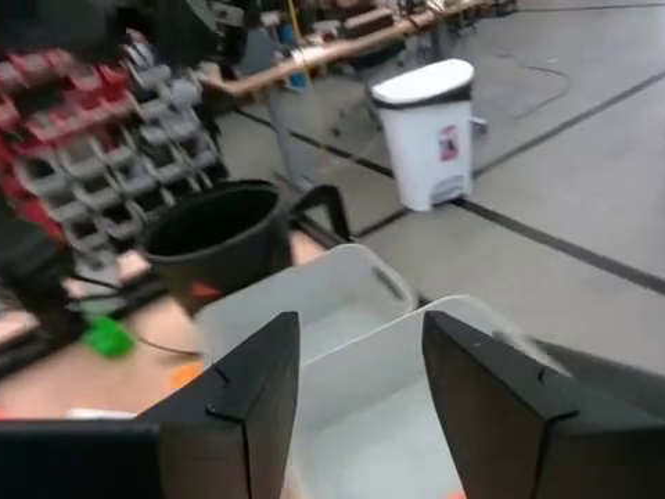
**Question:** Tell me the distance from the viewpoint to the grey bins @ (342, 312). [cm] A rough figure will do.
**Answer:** ~53 cm

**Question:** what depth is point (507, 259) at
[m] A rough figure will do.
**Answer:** ~1.85 m

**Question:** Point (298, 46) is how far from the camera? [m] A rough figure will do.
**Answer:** ~2.43 m

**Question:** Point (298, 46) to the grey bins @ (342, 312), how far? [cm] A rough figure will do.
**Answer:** ~225 cm

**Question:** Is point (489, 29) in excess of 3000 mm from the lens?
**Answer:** yes

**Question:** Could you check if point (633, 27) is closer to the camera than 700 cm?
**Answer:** yes

